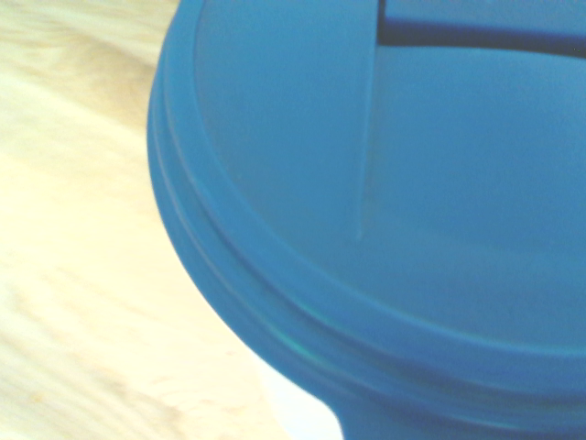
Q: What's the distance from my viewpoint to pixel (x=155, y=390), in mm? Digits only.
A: 366
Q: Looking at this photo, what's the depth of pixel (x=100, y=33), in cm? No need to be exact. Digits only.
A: 41
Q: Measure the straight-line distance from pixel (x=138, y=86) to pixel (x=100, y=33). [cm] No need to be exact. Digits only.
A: 5
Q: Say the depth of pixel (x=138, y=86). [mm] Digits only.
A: 407
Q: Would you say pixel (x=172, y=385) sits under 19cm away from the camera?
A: No.
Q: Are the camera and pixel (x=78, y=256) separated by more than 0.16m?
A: Yes.
